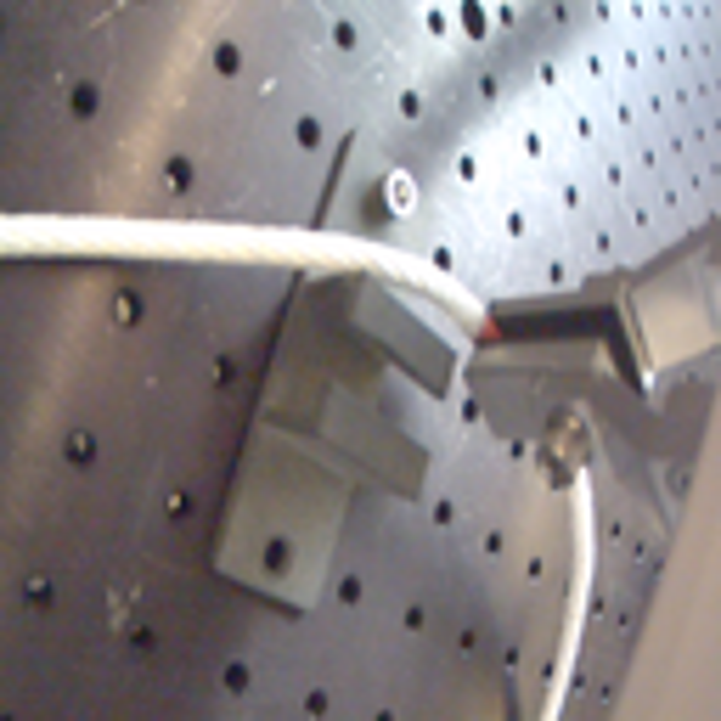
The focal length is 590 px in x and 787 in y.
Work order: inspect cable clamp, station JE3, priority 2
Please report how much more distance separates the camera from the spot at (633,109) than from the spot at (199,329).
Approx. 4.3 inches
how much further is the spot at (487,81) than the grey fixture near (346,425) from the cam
Approx. 2.6 inches
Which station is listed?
JE3
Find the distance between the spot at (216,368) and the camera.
Approx. 5.8 inches
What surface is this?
A metal plate with rows of holes
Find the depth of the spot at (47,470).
Approx. 4.2 inches
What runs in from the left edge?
A thick white cable
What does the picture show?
A grey bracket is mounted on a perforated metal plate, with a white cable running across it to a connector-like part on the right.
